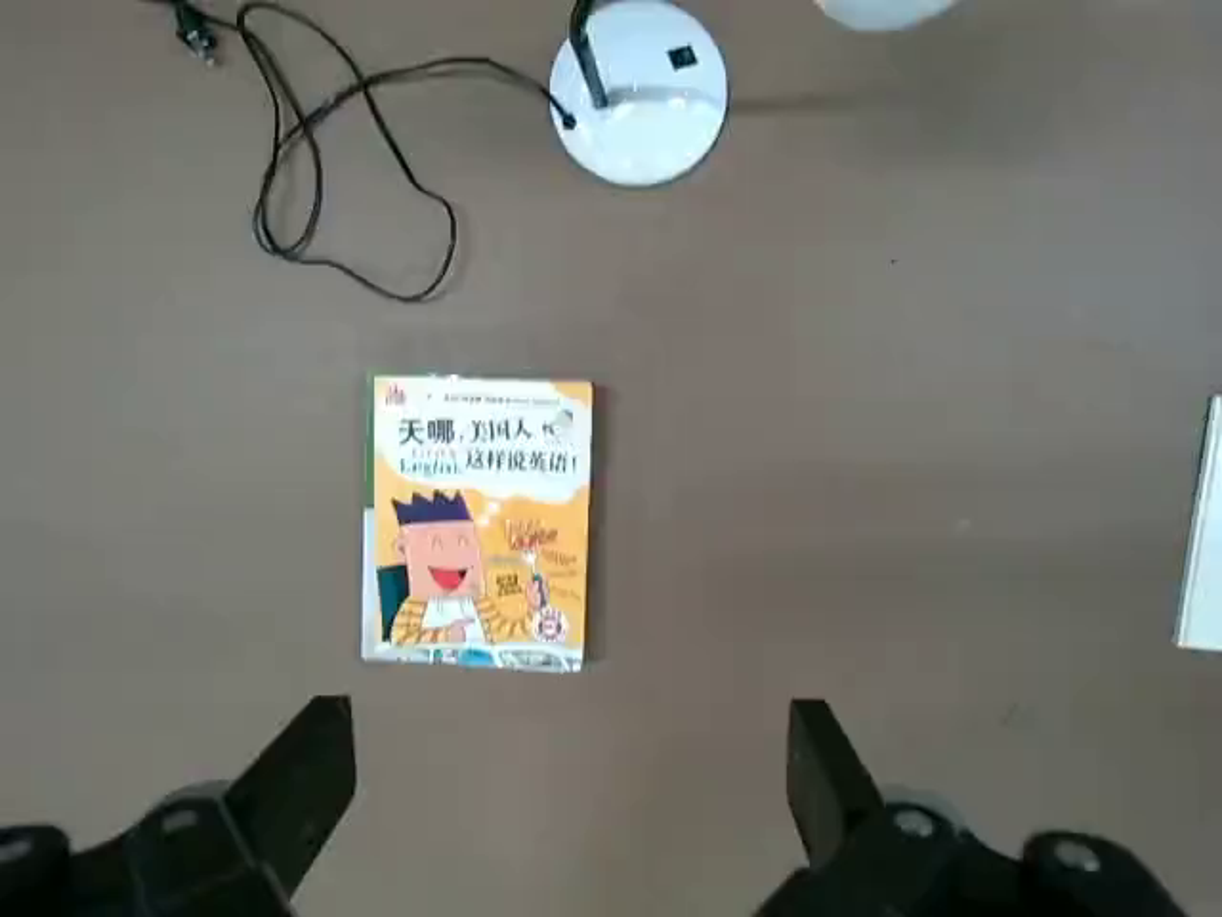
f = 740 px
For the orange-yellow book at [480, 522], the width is 7 inches.
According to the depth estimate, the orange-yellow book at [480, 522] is 24 inches from the camera.
